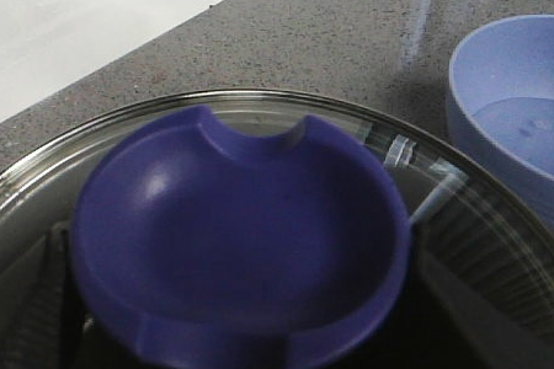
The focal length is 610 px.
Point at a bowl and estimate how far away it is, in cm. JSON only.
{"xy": [239, 257], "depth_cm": 10.2}
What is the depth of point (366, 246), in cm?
10.0
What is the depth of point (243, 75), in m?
0.442
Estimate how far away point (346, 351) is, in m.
0.091
